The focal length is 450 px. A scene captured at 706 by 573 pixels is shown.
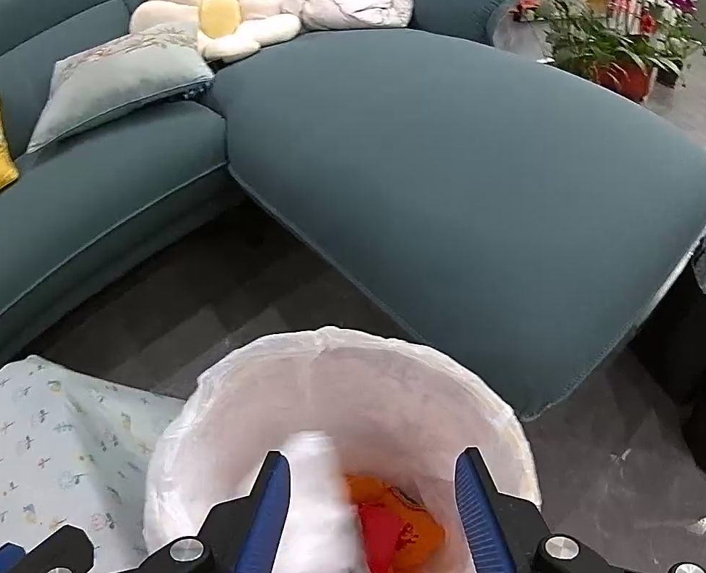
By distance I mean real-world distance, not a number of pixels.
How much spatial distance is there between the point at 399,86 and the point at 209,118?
386 millimetres

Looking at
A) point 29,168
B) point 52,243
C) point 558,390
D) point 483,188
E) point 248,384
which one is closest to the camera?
point 248,384

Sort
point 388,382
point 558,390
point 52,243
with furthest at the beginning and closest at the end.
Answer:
point 52,243 → point 558,390 → point 388,382

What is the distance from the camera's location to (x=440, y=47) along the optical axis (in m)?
0.963

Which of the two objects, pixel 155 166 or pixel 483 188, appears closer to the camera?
pixel 483 188

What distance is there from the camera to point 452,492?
372 mm

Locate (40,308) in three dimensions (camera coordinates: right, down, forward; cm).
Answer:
(-61.3, 1.8, 73.0)

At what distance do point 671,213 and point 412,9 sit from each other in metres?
1.011

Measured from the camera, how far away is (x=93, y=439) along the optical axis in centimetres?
35.4

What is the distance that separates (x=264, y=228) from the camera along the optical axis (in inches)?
46.93

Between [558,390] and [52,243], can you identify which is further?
[52,243]

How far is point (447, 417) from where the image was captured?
1.111ft

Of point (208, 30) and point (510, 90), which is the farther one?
point (208, 30)

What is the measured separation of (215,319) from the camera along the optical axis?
994 mm

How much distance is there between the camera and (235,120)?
84.5cm

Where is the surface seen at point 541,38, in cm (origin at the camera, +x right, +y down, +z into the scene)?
(70.9, -100.0, 146.6)

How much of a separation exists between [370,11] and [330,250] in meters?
0.908

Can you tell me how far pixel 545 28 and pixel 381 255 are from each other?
1.516 meters

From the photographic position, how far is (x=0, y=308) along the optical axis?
661mm

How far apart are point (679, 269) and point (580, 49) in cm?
109.0

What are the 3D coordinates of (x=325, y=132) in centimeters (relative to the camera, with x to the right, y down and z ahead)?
(-4.6, -24.9, 69.7)

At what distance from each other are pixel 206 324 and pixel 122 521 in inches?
28.30

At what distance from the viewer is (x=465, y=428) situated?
12.69 inches
